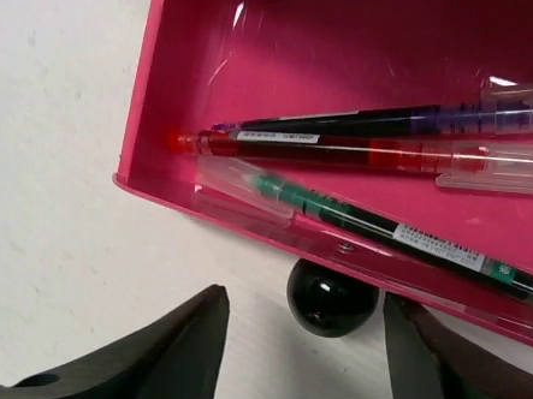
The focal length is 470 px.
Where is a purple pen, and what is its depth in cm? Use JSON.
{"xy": [420, 117], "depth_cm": 15.3}
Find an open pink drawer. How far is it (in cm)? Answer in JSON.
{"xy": [301, 23], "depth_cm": 17.3}
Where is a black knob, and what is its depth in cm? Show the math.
Position in the image: (330, 297)
Edges: (287, 288), (367, 318)
Apparent size = sqrt((367 - 287)**2 + (318 - 288)**2) = 85 px
Actual size ~ 2.8 cm
Distance = focal length * actual size / apparent size = 470 * 2.8 / 85 = 15.5 cm
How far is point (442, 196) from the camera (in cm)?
16.0
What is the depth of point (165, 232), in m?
0.20
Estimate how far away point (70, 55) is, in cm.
22.0
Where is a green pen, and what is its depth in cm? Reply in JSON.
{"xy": [420, 239], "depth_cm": 15.6}
